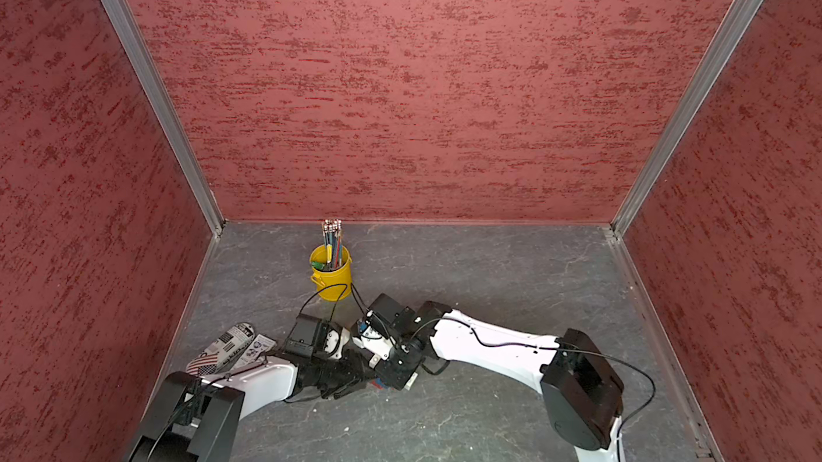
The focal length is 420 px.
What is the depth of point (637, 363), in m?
0.965
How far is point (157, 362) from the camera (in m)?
0.984
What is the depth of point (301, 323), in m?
0.760
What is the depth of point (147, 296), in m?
0.937
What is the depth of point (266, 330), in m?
1.008
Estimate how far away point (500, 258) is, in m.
1.160
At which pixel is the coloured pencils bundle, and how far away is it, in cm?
(333, 237), 97.7 cm
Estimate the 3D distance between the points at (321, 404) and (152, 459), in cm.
47.1
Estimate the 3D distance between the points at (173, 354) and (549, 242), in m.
1.030
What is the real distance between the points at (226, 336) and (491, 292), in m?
0.653
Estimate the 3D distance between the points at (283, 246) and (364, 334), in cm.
49.6
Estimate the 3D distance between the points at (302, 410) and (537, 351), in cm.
55.7
